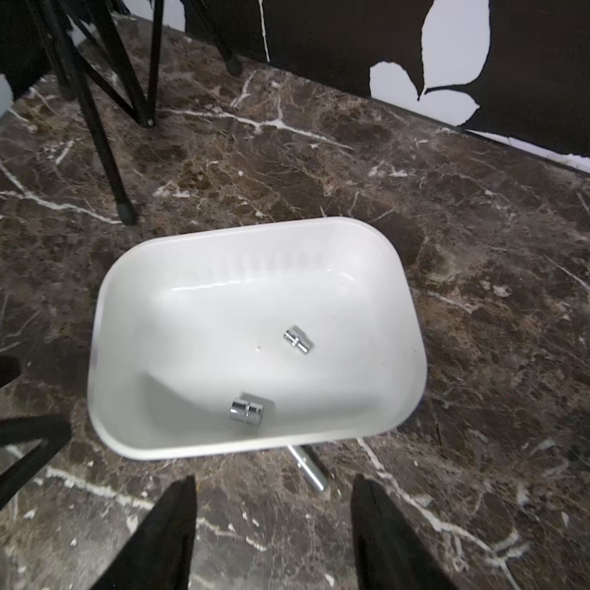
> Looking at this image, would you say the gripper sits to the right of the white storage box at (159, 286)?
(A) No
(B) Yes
(B) Yes
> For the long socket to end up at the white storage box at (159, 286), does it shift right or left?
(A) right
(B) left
(B) left
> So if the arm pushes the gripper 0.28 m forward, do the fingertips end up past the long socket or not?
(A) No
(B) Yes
(B) Yes
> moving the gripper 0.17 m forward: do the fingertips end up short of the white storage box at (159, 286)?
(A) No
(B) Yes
(B) Yes
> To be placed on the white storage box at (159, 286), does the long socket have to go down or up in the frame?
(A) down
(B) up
(B) up
